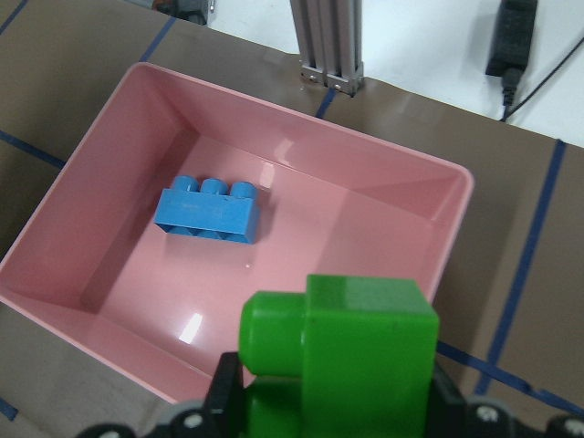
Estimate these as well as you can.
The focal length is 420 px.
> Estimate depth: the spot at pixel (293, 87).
48.9 centimetres
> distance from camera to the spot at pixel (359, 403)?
13.0 centimetres
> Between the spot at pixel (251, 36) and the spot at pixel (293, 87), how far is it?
17.8 centimetres
